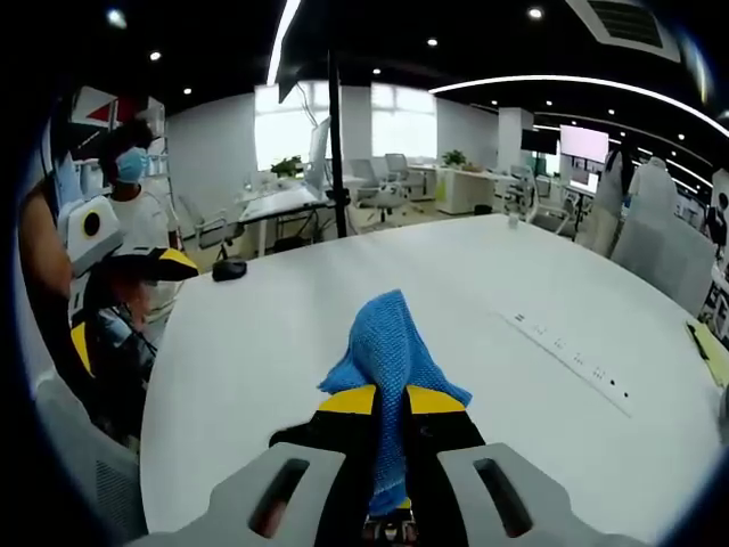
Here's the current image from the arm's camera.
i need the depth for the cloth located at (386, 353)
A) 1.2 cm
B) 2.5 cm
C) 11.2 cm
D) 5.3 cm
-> C
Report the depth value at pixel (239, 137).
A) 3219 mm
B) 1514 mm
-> A
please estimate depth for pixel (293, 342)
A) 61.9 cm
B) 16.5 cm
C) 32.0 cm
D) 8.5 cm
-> C
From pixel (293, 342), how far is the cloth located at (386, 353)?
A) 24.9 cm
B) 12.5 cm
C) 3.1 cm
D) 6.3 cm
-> A
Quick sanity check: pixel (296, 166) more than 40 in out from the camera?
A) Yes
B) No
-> A
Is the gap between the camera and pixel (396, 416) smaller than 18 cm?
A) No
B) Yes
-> B
